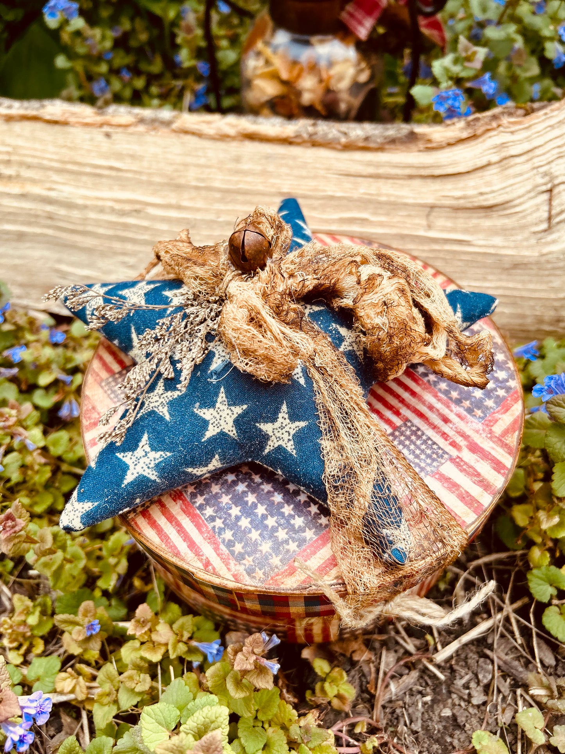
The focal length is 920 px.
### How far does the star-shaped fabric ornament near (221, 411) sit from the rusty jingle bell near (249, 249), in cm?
That's roughly 7.3 cm.

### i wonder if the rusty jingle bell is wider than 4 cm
No.

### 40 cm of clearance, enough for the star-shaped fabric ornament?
Yes.

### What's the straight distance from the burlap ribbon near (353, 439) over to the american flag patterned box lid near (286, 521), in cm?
The distance is about 4.9 cm.

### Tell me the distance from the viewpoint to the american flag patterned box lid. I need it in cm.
Roughly 41.2 cm from the viewpoint.

